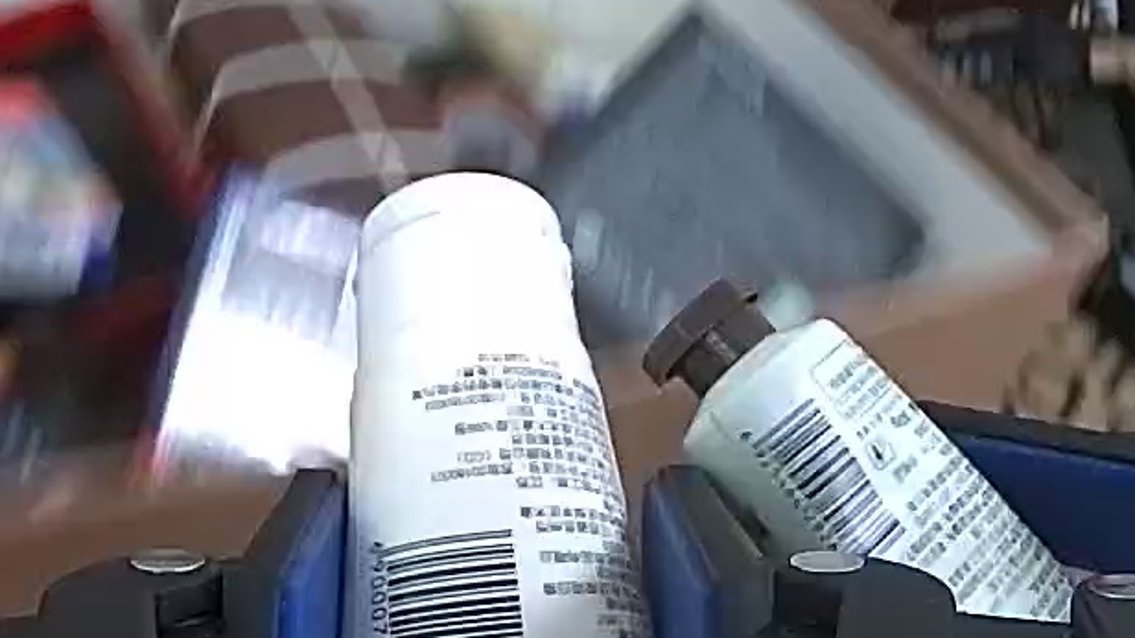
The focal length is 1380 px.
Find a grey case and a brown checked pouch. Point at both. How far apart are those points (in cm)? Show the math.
Grey case: pixel (726, 161), depth ≈ 37.9 cm
Brown checked pouch: pixel (288, 59), depth ≈ 39.1 cm
Gap in the image plane ≈ 12.6 cm
Depth gap = 39.1 − 37.9 = 1.2 cm
Straight-line distance = √(gap in the image plane² + depth gap²) = √(12.6² + 1.2²) = 12.7 cm
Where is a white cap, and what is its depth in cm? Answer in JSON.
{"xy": [465, 231], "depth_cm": 16.5}
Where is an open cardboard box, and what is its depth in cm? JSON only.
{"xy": [925, 314], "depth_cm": 30.9}
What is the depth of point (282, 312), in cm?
31.3
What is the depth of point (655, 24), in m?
0.500
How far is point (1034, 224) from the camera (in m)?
0.363
